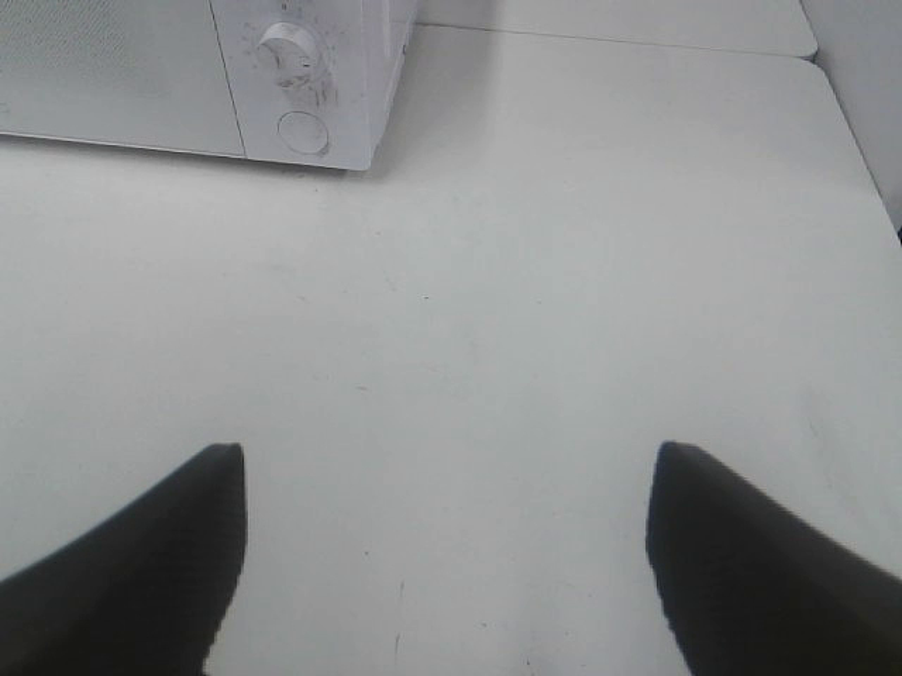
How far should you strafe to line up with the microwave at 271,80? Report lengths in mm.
Left by 110 mm

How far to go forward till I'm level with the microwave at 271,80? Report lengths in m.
0.392 m

